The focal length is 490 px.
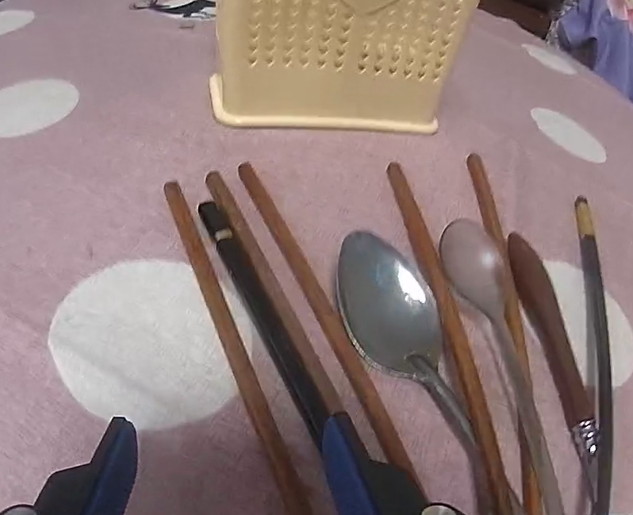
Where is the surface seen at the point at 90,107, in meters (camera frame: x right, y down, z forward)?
(-0.125, -0.089, 0.249)

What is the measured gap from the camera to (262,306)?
6.62 inches

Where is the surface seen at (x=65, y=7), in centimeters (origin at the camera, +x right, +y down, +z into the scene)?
(-22.2, -24.3, 37.0)

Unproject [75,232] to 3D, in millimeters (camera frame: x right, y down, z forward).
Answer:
(-98, -12, 182)

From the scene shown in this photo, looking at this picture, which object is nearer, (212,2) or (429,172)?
(429,172)

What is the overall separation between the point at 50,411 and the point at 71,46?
291 mm

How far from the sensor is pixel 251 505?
0.407ft

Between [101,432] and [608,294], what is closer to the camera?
[101,432]

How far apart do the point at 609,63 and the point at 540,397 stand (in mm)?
763

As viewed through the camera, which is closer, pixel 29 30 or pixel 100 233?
pixel 100 233

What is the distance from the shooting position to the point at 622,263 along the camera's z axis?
24.0cm

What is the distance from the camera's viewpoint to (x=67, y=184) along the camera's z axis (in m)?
0.201

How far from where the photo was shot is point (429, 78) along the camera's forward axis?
255mm

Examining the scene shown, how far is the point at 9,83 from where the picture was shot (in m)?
0.262

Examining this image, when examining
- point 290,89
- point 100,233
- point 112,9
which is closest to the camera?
point 100,233

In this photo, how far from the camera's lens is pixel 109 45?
0.312 meters

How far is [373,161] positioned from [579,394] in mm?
150

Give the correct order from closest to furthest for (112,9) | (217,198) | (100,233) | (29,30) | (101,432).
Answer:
(101,432) → (100,233) → (217,198) → (29,30) → (112,9)

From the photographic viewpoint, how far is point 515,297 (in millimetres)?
195

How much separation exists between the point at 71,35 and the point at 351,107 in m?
0.237

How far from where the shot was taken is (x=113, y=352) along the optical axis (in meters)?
0.149

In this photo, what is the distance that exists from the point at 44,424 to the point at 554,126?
380mm

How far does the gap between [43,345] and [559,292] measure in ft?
0.718
